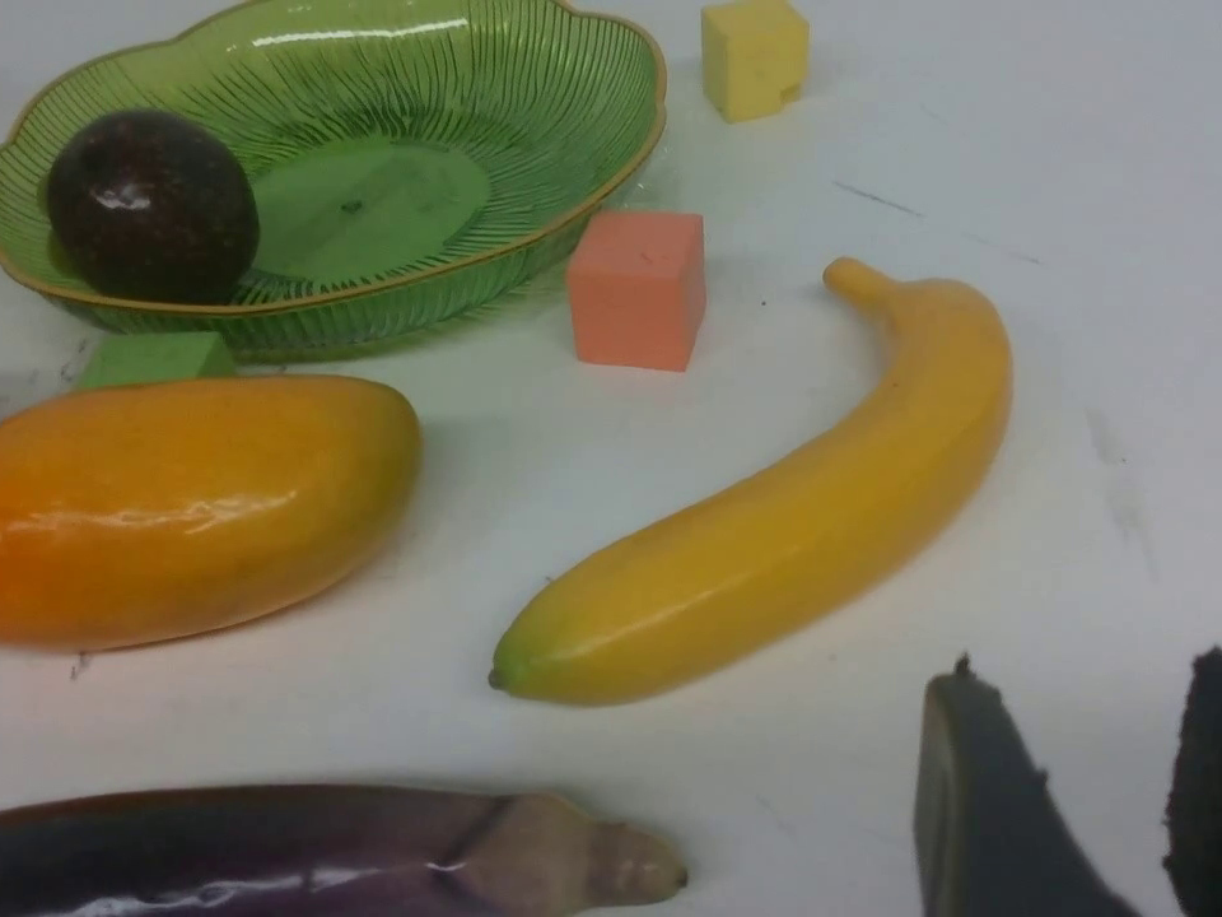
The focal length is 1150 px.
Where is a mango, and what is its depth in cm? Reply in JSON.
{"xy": [157, 510], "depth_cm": 25.9}
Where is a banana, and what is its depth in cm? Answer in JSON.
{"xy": [792, 535], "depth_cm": 26.2}
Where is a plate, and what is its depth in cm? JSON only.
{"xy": [563, 127], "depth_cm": 45.4}
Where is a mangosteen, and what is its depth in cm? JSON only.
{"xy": [152, 205], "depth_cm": 35.6}
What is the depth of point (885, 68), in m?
0.499
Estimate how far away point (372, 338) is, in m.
0.360
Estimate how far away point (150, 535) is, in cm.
25.8
